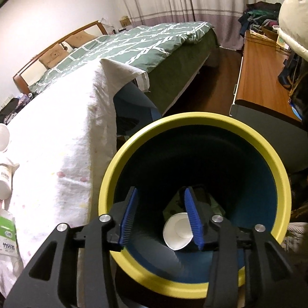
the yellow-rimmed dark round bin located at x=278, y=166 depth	13 cm
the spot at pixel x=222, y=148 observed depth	21 cm
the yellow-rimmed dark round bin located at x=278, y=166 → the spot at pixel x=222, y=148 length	10 cm
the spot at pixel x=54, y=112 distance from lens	23 cm
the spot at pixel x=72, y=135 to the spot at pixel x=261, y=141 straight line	25 cm
